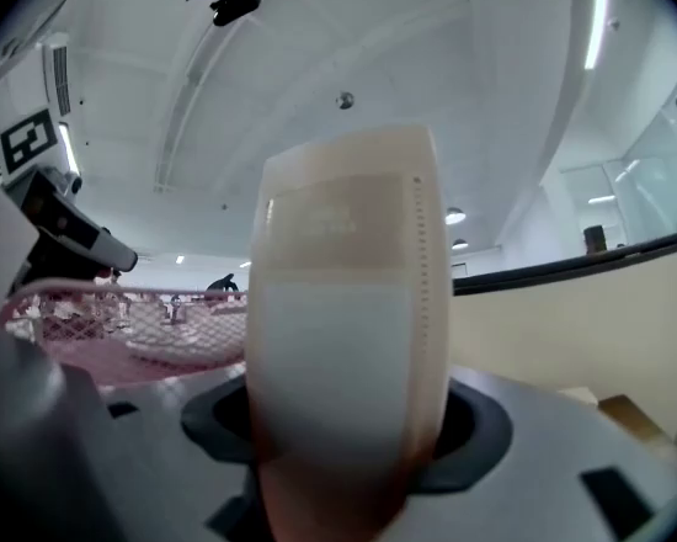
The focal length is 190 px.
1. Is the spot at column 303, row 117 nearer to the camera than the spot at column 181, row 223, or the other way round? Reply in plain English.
the spot at column 303, row 117
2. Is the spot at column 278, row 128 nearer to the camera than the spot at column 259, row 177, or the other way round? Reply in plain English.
the spot at column 278, row 128
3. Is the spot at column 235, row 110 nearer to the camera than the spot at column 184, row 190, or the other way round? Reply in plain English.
the spot at column 235, row 110
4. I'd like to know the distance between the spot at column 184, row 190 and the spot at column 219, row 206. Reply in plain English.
Best guess: 3.0 feet.
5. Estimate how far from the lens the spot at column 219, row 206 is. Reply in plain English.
It's roughly 12.6 feet from the lens.
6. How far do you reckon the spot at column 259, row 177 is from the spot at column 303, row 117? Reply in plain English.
Roughly 5.7 feet.
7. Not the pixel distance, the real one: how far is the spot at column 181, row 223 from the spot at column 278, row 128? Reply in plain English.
I get 9.9 feet.
